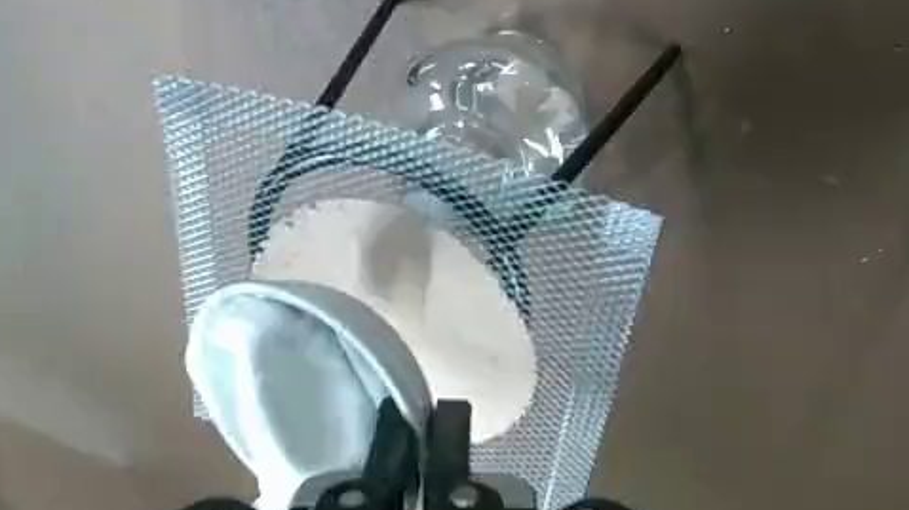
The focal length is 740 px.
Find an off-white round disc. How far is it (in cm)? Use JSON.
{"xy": [373, 250], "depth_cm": 17.2}
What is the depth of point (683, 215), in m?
0.298
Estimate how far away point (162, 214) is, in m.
0.406
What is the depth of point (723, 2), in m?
0.252
